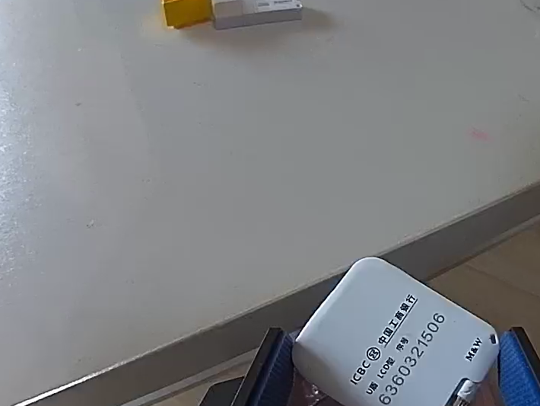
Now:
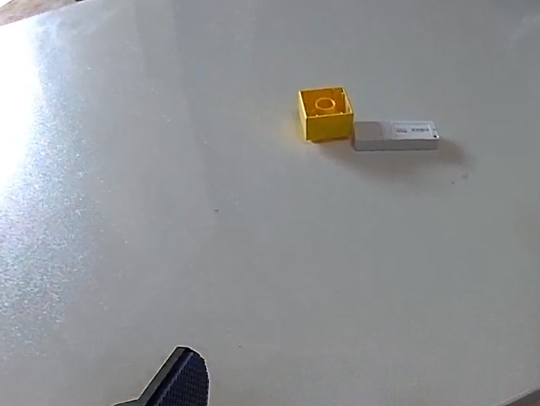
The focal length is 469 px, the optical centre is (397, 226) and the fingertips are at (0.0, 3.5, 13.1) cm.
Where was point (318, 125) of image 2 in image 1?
[176, 9]
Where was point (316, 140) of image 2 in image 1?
[178, 26]
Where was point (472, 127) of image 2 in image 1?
[351, 1]
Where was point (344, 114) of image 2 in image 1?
out of view
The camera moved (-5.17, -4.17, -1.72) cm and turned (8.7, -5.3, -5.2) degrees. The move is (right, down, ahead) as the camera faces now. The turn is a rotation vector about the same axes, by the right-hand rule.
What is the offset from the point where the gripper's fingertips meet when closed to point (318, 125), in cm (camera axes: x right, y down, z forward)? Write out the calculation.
In image 1: (176, 9)
Lens distortion: too large to triangulate
Estimated depth: about 29.6 cm
Right of the camera: about -5.1 cm
Down from the camera: about -6.5 cm
Offset = (right, down, depth) - fingertips = (-5.1, -6.5, 29.6) - (0.0, 3.5, 13.1) = (-5.1, -10.0, 16.5) cm
Between the fingers? no
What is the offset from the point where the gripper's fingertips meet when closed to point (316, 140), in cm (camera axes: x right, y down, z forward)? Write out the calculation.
In image 1: (178, 26)
Lens distortion: too large to triangulate
Estimated depth: about 30.8 cm
Right of the camera = (x - centre x) * depth / focal length = (316 - 397) * 30.8 / 469 = -5.3 cm
Down from the camera = (y - centre y) * depth / focal length = (140 - 226) * 30.8 / 469 = -5.6 cm
Offset = (right, down, depth) - fingertips = (-5.3, -5.6, 30.8) - (0.0, 3.5, 13.1) = (-5.3, -9.1, 17.7) cm
Between the fingers? no
